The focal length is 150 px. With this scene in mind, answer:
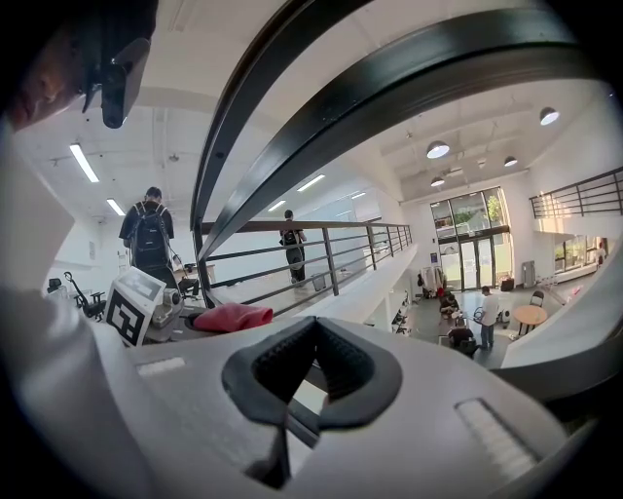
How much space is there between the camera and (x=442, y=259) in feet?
17.25

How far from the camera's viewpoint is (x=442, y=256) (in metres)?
5.25

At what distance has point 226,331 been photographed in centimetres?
17.1

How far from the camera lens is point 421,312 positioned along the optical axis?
4704 mm

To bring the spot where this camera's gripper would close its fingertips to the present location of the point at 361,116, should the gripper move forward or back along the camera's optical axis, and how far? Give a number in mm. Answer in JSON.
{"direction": "back", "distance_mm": 43}

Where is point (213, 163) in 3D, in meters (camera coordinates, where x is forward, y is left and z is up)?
(0.254, 0.222, 0.180)

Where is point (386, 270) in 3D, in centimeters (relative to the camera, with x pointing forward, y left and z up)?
(259.3, -132.4, -44.9)

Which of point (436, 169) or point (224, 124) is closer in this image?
point (224, 124)

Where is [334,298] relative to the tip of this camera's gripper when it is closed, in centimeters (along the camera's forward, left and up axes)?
(145.3, -20.4, -52.1)

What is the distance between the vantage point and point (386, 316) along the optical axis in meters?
2.26

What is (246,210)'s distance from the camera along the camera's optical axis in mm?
163

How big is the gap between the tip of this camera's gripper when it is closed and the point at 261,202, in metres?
0.12

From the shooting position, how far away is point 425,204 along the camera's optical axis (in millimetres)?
5439

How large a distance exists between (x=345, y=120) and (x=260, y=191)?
9.4 cm

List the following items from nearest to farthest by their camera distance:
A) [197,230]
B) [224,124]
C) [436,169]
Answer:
[224,124] → [197,230] → [436,169]

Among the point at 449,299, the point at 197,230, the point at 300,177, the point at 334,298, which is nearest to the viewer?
the point at 300,177

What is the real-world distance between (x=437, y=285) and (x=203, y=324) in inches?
296.75

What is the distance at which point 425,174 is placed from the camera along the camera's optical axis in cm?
490.9

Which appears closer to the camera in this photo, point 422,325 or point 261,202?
point 261,202

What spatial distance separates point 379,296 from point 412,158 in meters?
4.66

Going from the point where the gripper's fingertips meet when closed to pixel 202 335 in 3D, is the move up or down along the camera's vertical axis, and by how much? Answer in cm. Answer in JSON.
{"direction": "down", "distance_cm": 6.5}

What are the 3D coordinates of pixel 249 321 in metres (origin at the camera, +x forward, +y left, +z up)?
(0.179, 0.092, -0.103)

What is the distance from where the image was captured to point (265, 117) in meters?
1.18

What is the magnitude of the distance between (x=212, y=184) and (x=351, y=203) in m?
4.76

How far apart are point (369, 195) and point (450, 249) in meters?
4.49

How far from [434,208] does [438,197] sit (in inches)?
19.84

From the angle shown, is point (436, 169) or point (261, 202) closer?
point (261, 202)
